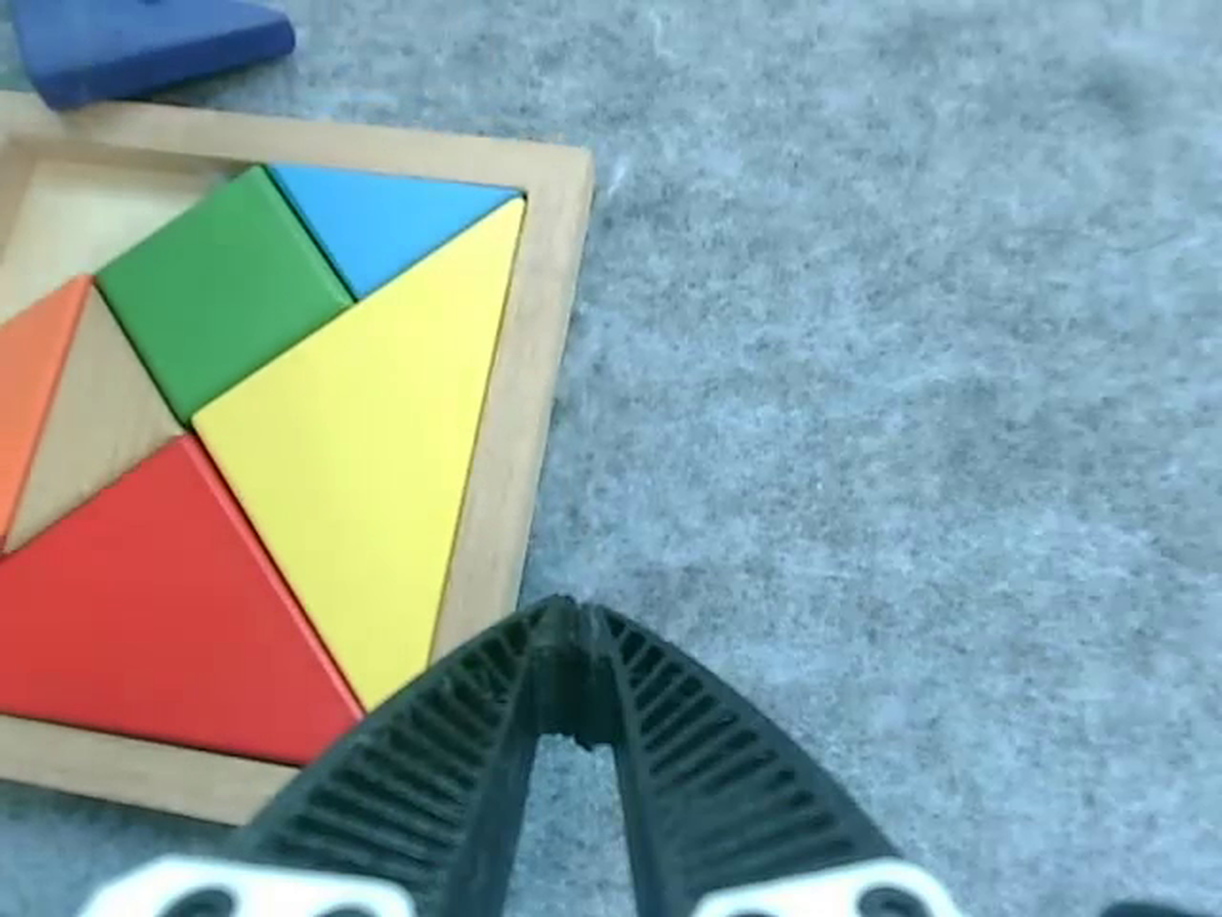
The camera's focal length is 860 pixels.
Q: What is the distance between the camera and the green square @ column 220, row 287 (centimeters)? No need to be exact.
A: around 15 cm
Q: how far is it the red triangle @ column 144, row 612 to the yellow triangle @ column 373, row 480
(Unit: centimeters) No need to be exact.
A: around 4 cm
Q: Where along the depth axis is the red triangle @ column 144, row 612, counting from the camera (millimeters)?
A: around 135 mm
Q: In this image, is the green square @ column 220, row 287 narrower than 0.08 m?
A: yep
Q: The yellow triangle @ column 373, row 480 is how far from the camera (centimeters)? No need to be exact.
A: around 14 cm
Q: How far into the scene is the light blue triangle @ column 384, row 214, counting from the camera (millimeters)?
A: around 151 mm
